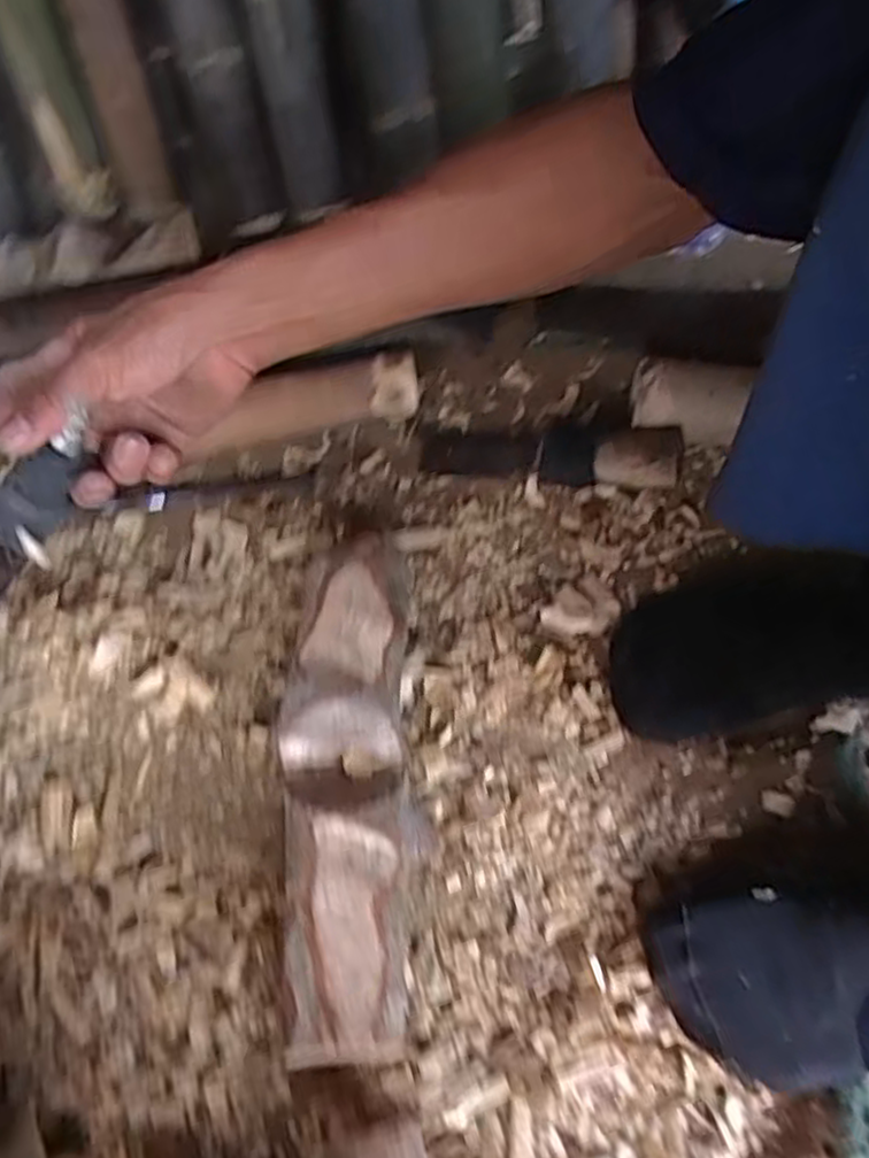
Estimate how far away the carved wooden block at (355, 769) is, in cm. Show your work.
Opposite edges: (345, 545), (362, 1068)
True size ≈ 35.0 cm
Size in the image = sqrt((362 - 345)^2 + (1068 - 545)^2) = 523 px
Focal length ≈ 840 px
Depth = focal length * true size / size in the image = 840 * 35.0 / 523 = 56.2 cm
